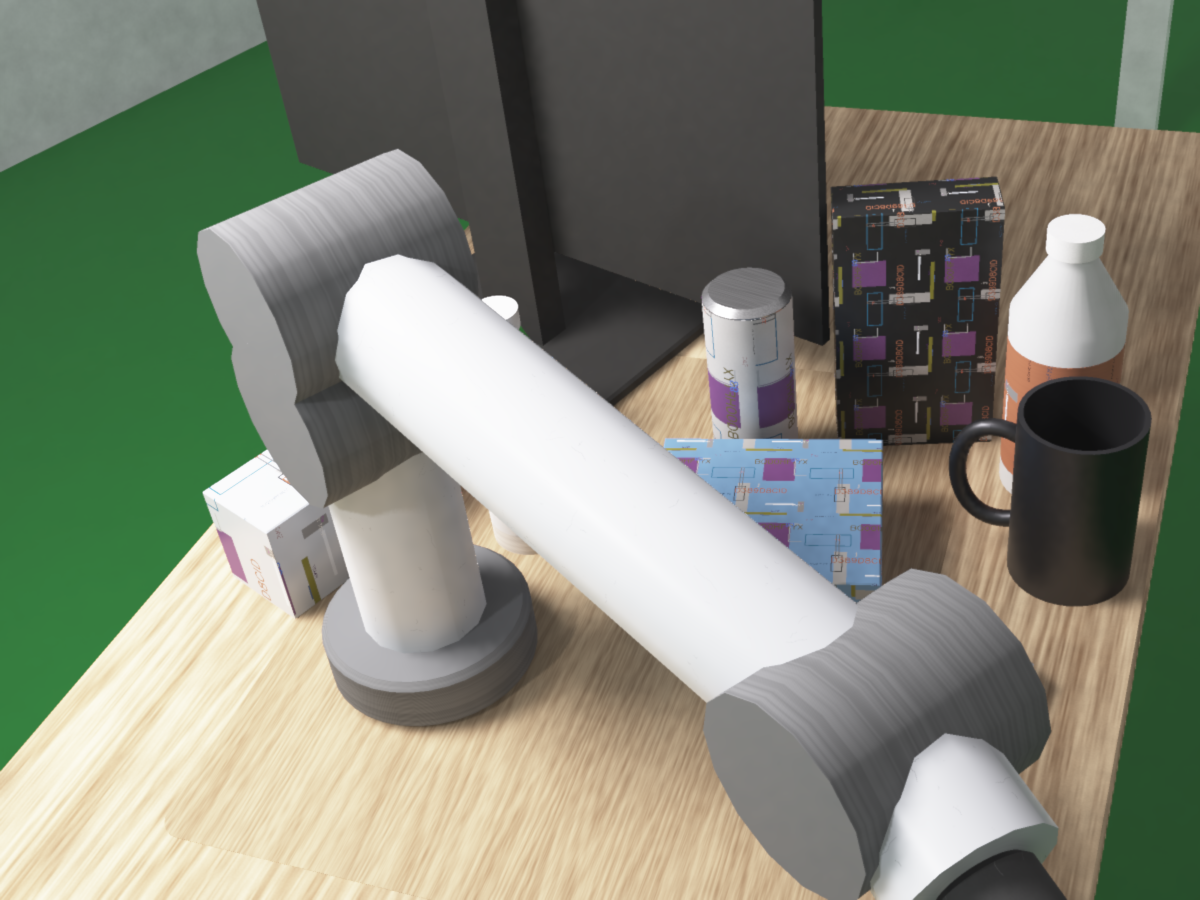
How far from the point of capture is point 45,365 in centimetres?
241.7

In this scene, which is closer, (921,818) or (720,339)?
(921,818)

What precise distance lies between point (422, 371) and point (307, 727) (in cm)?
27.8

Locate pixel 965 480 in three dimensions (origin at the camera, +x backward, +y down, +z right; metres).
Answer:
(-0.858, 0.017, 0.208)

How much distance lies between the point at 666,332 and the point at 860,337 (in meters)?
0.198

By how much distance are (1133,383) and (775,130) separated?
0.312 meters

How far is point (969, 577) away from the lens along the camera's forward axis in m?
0.867

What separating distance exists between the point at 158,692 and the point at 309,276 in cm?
32.7

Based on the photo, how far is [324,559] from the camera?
904 millimetres

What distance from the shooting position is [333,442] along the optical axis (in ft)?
2.295

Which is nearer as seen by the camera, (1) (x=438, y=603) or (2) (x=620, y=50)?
(1) (x=438, y=603)

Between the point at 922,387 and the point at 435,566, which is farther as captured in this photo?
the point at 922,387

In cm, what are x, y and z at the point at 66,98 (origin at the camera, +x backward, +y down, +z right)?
(-304.9, -71.1, -107.9)

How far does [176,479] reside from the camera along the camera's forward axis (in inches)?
84.29

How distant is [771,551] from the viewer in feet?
1.970

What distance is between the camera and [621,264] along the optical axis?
1018mm

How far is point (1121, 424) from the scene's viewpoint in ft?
2.702
